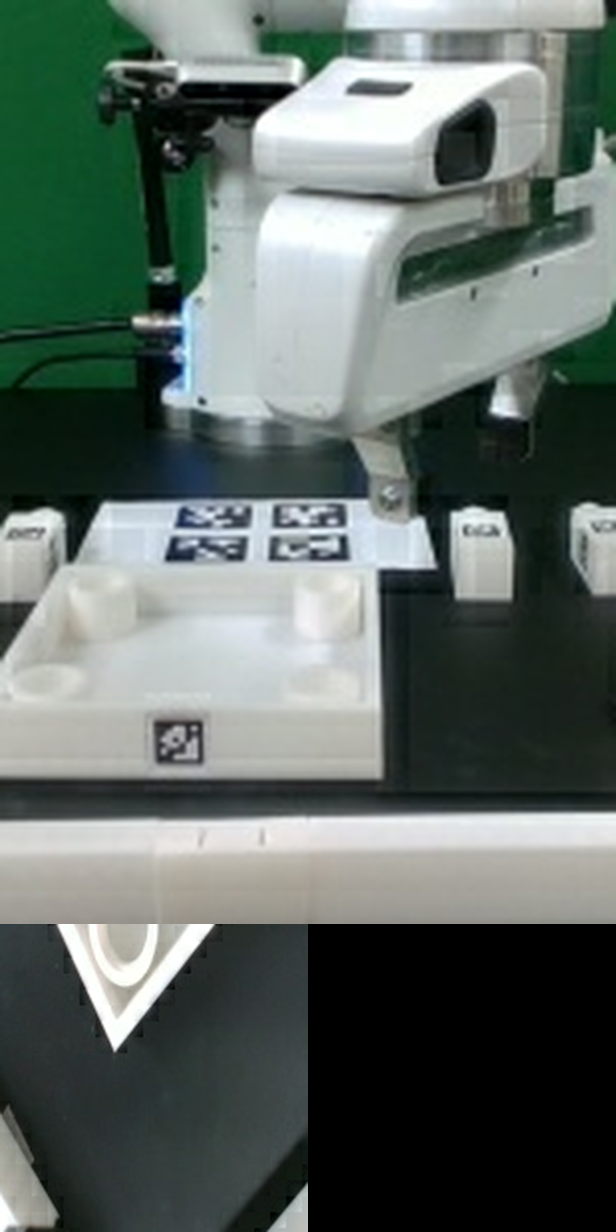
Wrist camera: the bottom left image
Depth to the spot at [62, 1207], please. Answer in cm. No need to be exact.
It's about 21cm away.
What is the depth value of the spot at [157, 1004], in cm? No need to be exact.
Roughly 19cm.
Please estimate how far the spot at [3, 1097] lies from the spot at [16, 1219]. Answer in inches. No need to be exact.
That's roughly 2in.
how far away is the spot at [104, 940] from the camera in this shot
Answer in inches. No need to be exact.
Looks like 6in.
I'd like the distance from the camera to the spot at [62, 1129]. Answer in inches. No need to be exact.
Estimated at 8in.
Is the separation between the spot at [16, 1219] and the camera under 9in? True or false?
true
